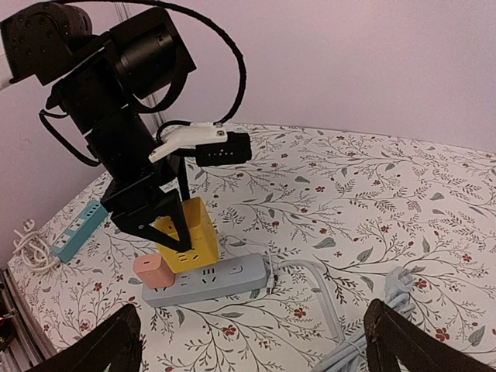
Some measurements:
Prompt: Counting pixel columns from the left edge, does the pink plug near (150,267) come after the middle column?
Response: no

Prompt: Which would be the incorrect pick if the instruction was 'take the one on the right in this view', the pink plug near (150,267) or the power strip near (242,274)?
Response: the pink plug

